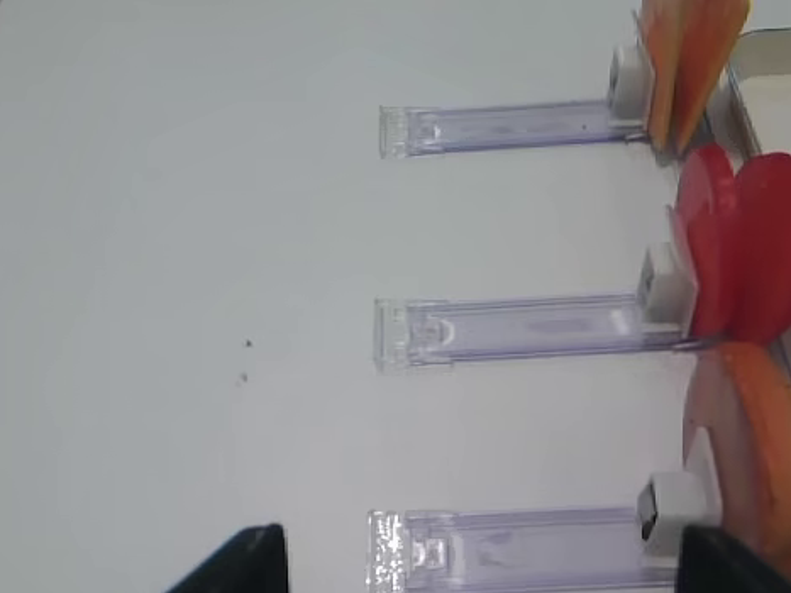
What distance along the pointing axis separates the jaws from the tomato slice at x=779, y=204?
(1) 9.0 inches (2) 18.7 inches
(1)
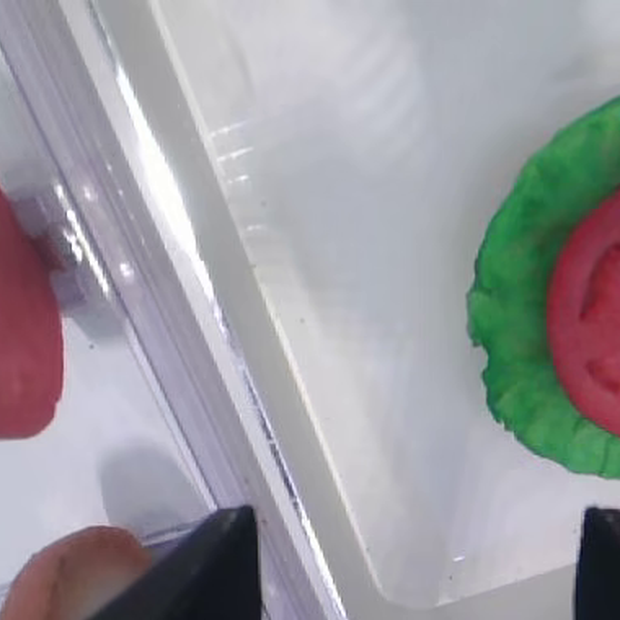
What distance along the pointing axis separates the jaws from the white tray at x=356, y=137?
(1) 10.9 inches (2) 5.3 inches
(2)
